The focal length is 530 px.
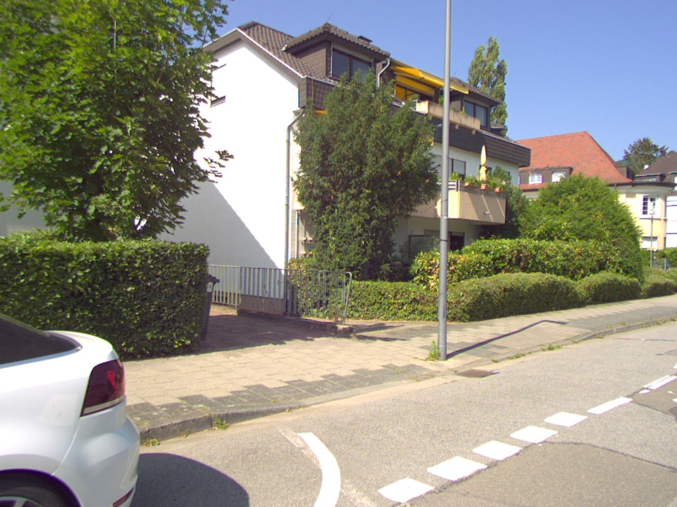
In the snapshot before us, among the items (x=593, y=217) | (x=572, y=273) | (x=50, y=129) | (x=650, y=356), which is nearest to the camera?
(x=50, y=129)

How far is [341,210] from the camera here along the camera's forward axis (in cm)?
1388

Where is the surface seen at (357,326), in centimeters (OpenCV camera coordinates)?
(39, 149, 1115)

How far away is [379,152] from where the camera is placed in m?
13.8

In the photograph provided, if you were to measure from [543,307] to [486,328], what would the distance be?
4.62 metres

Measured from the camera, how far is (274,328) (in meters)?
9.71

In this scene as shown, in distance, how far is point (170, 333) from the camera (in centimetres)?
699

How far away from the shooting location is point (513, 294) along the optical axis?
43.8 feet

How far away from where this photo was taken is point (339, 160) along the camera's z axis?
1359cm

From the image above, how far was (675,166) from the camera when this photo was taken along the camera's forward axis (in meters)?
64.2

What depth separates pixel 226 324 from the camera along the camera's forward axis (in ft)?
32.1

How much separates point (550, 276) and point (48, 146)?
41.5ft

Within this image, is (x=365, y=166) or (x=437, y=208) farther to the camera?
(x=437, y=208)

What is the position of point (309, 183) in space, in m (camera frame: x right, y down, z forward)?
(-0.80, -1.83, 14.40)

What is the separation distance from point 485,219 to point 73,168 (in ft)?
58.3

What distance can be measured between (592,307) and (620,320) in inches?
102

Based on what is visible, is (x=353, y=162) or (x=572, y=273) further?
(x=572, y=273)

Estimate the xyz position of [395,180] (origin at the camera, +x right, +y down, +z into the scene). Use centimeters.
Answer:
(145, -182, 1381)

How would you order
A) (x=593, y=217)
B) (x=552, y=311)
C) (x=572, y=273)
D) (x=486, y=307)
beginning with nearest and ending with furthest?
1. (x=486, y=307)
2. (x=552, y=311)
3. (x=572, y=273)
4. (x=593, y=217)

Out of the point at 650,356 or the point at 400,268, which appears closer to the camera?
the point at 650,356

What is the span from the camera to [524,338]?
10244mm

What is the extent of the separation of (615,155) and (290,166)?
4191cm

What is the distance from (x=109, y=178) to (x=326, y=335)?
14.5ft
